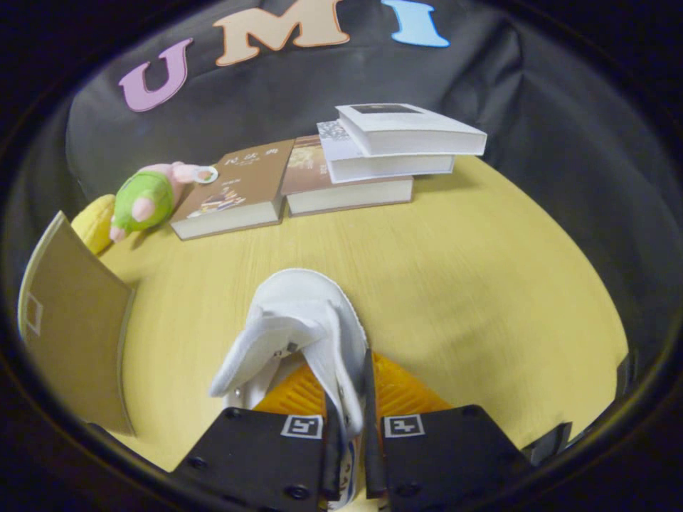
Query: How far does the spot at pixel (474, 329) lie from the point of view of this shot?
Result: 0.168 m
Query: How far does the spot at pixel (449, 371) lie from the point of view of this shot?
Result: 0.147 m
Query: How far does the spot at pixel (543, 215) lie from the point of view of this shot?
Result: 0.266 m
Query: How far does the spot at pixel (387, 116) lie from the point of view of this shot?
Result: 0.283 m
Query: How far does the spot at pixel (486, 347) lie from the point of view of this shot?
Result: 0.154 m
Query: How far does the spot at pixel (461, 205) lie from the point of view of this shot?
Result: 0.290 m
